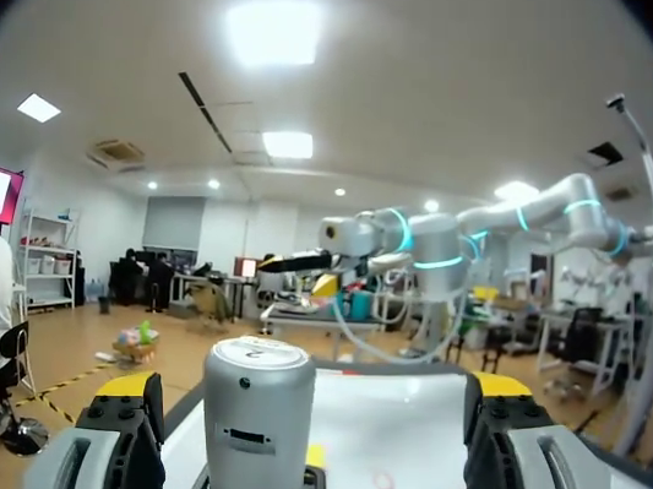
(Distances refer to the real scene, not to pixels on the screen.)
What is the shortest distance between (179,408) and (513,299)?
180.33 inches

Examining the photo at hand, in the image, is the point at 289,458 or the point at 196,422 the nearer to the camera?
the point at 289,458

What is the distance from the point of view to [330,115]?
2519 mm

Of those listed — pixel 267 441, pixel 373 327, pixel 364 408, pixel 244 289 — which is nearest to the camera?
pixel 267 441

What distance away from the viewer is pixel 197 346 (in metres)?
2.642

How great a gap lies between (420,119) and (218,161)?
2.952m

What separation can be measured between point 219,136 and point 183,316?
304.9 cm

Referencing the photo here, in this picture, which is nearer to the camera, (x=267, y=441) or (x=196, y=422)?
(x=267, y=441)

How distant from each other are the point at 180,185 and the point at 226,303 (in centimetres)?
264.6

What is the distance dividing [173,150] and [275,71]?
7.345ft

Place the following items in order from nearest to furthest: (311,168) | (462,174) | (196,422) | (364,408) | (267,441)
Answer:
1. (267,441)
2. (196,422)
3. (364,408)
4. (462,174)
5. (311,168)

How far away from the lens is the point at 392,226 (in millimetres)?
512

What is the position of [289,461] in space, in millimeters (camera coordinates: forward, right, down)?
(80, -15, 90)

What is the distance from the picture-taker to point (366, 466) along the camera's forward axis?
230 mm

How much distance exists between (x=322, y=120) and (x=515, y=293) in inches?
152.45

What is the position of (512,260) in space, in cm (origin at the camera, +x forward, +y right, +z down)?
(432.3, 381.7, 24.1)

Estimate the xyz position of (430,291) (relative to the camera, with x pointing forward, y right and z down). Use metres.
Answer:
(0.489, 0.211, 0.091)

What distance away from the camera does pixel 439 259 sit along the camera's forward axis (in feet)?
1.529

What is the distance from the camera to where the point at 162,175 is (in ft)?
12.841

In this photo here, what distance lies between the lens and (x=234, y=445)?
74 millimetres

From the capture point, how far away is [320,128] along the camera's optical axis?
2.782 meters

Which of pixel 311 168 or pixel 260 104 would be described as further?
pixel 311 168

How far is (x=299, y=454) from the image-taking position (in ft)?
0.276
